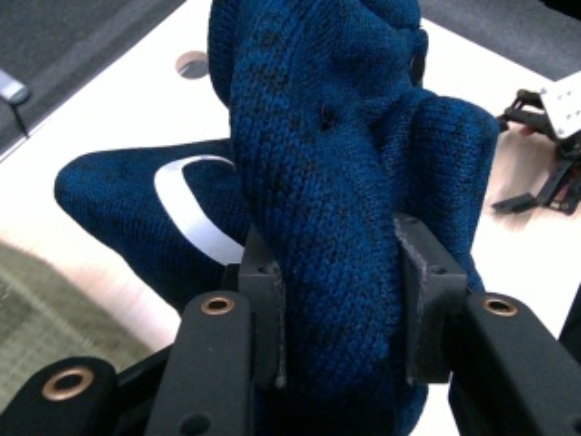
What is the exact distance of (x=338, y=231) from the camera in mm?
77

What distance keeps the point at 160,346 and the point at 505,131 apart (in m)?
0.436

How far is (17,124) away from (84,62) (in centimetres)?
31.9

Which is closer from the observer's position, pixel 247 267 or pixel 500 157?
pixel 247 267

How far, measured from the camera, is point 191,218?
0.104 m

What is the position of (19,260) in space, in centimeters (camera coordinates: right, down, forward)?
(-23.1, 3.6, 33.8)

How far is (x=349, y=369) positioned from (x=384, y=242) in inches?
1.08

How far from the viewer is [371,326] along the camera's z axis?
0.253ft

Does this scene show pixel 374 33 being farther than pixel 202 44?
No

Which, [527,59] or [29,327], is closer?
[29,327]

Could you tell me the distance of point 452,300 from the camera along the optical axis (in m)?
0.074

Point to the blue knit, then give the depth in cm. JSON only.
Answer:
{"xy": [333, 182], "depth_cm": 7.8}

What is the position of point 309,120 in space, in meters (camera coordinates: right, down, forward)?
(0.004, -0.020, 0.082)

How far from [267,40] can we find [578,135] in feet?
1.236

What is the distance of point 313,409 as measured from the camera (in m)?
0.081

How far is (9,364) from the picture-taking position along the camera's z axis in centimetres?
36.8

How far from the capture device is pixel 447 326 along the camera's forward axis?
0.074 m

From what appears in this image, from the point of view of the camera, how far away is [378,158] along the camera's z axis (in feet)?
0.315
